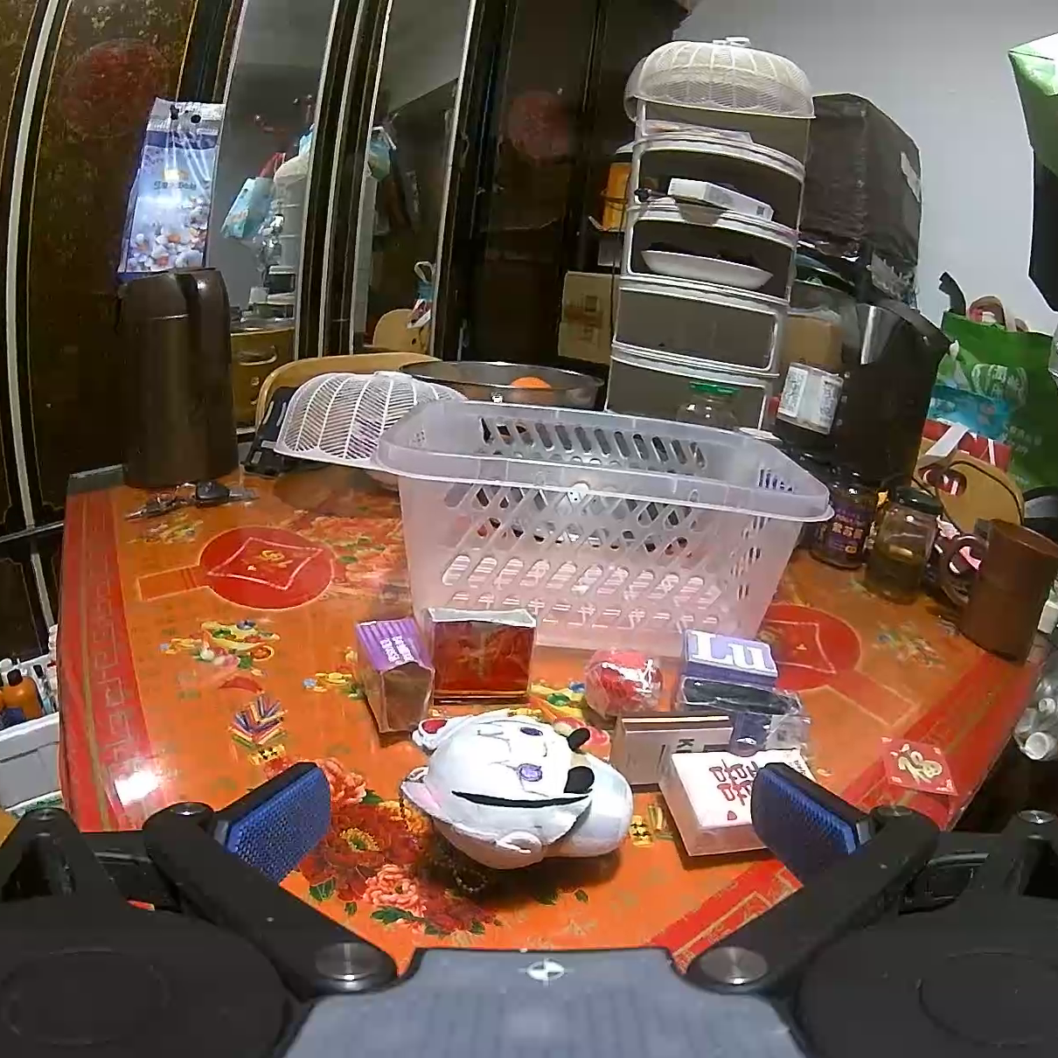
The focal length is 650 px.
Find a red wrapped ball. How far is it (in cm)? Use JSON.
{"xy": [622, 682], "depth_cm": 35.7}
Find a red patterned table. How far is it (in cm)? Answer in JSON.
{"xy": [190, 629], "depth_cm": 41.0}
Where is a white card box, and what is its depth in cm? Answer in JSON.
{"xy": [723, 787], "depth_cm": 28.3}
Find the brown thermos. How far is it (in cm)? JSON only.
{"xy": [177, 376], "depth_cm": 62.1}
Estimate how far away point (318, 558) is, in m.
0.530
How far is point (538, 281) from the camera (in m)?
1.477
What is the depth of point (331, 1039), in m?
0.047
